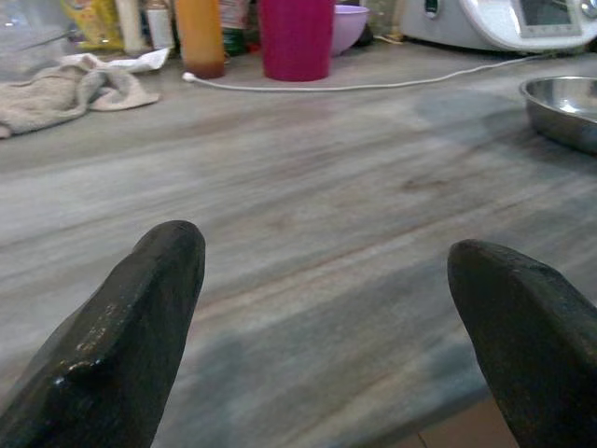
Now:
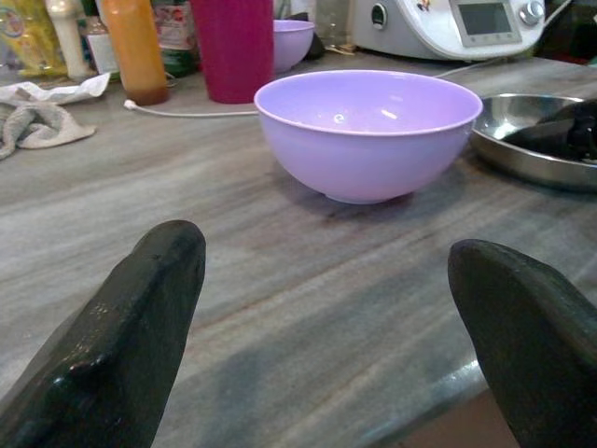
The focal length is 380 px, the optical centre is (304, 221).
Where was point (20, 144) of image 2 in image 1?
[91, 106]
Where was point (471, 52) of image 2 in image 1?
[528, 43]
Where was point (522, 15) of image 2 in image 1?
[584, 7]
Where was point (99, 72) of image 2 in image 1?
[155, 47]
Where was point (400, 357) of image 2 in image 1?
hidden
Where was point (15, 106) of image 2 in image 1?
[86, 70]
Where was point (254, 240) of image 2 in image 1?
[337, 199]
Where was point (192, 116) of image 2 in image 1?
[252, 90]
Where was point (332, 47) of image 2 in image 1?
[380, 35]
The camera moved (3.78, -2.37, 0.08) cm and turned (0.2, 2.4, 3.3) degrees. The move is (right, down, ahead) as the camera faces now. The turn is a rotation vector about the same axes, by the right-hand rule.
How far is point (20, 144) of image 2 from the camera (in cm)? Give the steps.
In image 1: (91, 106)
Lens distortion: small
Without the rotation = (91, 106) rotated by (-0.2, -2.4, -3.3) degrees = (63, 118)
Shift in x = 63 - 20 = 43 px
Pixels from centre = 63 - 304 = -241 px
Depth = (focal length × move right - pixels from centre × move ahead) / shift = (380 × 3.78 - (-241) × 0.08) / 43 = (1436.4 - (-19.28)) / 43 = 1455.68 / 43 = 33.9 cm
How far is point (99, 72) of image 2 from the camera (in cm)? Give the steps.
In image 1: (155, 47)
Lens distortion: small
Without the rotation = (155, 47) rotated by (-0.2, -2.4, -3.3) degrees = (127, 55)
Shift in x = 127 - 99 = 28 px
Pixels from centre = 127 - 304 = -177 px
Depth = (focal length × move right - pixels from centre × move ahead) / shift = (380 × 3.78 - (-177) × 0.08) / 28 = (1436.4 - (-14.16)) / 28 = 1450.56 / 28 = 51.8 cm
